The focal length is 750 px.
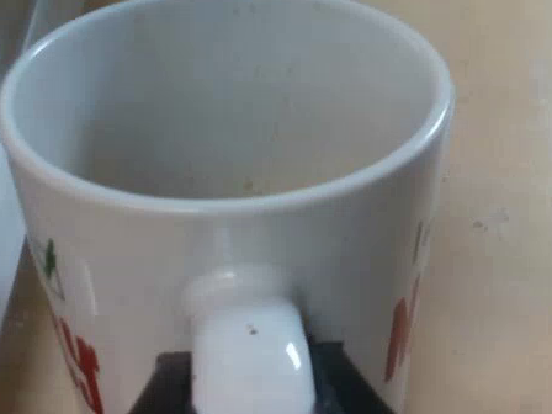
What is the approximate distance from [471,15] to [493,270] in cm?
13.6

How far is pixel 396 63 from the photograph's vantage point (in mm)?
159

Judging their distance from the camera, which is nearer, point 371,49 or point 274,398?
point 274,398

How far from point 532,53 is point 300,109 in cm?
17.8

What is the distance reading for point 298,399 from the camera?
0.092 m

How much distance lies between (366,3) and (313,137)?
18.6 centimetres

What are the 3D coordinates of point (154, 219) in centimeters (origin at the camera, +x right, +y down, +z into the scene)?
(-1.8, 0.2, 11.1)

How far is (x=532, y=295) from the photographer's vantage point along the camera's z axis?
0.246 metres

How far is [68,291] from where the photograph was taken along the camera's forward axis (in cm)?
13.1

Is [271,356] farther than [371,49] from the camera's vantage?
No

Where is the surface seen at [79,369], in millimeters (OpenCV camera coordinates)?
(-38, 31, 144)

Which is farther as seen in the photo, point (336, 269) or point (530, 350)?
point (530, 350)

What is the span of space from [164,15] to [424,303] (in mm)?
129

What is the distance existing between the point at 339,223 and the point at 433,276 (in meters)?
0.140

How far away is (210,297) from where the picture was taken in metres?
0.110

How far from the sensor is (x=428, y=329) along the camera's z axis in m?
0.238

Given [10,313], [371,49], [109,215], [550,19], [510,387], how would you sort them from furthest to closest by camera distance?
[550,19]
[10,313]
[510,387]
[371,49]
[109,215]

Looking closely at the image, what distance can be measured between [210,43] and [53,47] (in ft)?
0.116

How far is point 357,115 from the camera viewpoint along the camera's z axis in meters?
0.170

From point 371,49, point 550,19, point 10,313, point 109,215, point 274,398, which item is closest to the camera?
point 274,398

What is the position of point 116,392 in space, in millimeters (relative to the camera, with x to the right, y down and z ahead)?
(-29, 34, 137)

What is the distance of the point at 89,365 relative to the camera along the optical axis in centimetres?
13.9

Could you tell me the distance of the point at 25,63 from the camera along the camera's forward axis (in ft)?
0.483
